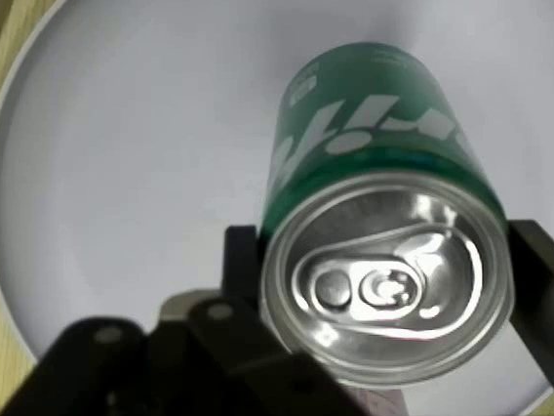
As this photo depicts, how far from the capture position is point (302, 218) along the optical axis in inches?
5.83

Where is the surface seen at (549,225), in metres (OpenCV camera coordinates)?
(0.114, 0.007, 0.304)

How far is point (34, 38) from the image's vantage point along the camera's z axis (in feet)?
0.826

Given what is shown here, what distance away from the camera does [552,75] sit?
0.277 m

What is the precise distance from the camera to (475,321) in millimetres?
154

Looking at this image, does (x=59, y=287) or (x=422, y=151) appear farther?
(x=59, y=287)

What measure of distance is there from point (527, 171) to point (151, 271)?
163 mm

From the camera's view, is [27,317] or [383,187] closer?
[383,187]

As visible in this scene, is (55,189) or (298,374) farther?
(55,189)

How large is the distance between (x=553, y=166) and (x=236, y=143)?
0.425 feet

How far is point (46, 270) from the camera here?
0.299m

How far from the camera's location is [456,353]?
156 mm

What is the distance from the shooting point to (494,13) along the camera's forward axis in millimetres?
267

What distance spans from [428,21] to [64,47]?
137mm

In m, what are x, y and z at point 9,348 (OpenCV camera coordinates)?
(-0.122, 0.064, 0.323)

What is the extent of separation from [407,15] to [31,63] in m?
0.142

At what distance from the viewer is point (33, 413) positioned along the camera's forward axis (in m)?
0.096

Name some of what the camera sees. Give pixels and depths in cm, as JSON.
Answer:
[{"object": "can", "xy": [376, 116], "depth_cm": 16.7}, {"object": "plate", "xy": [128, 136], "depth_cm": 28.2}]
